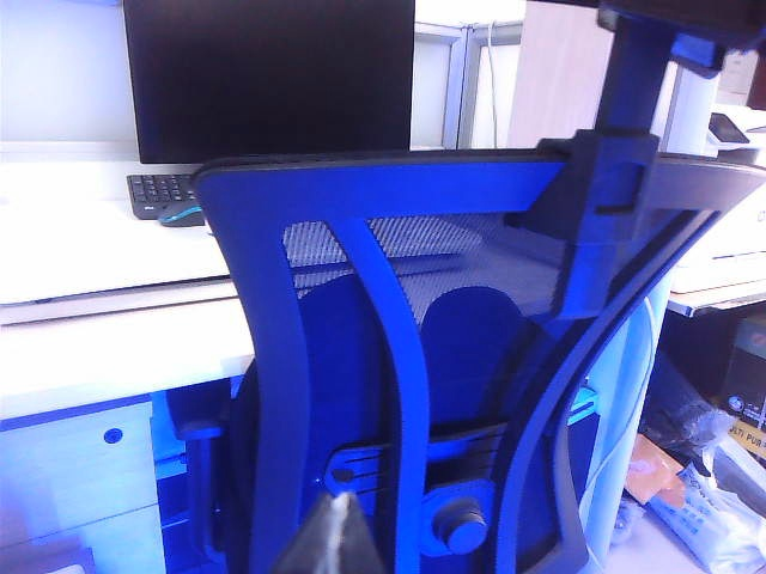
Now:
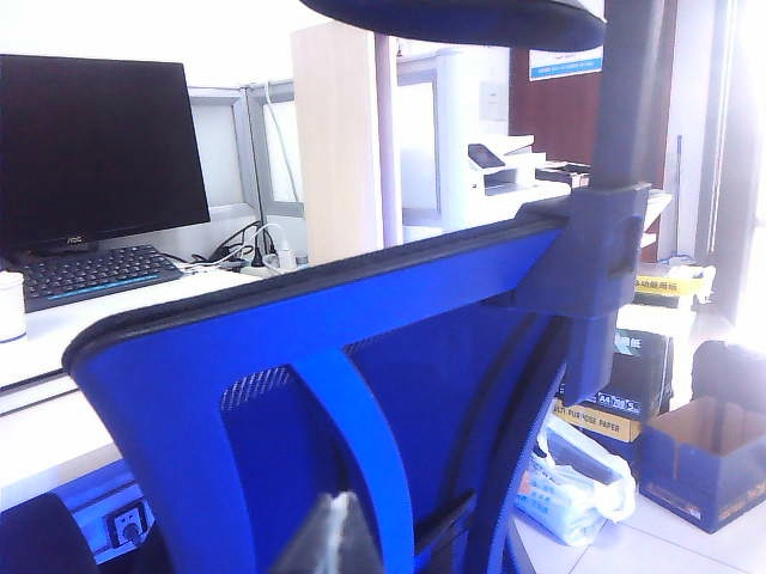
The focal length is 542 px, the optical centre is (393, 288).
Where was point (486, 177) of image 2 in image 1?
[721, 152]
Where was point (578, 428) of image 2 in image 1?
[755, 457]
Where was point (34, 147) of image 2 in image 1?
[273, 65]
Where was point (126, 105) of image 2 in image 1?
[357, 34]
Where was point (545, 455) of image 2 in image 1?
[708, 474]
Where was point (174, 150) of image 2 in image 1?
[390, 83]
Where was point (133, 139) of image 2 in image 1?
[357, 68]
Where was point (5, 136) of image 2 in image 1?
[251, 51]
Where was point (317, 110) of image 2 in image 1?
[543, 55]
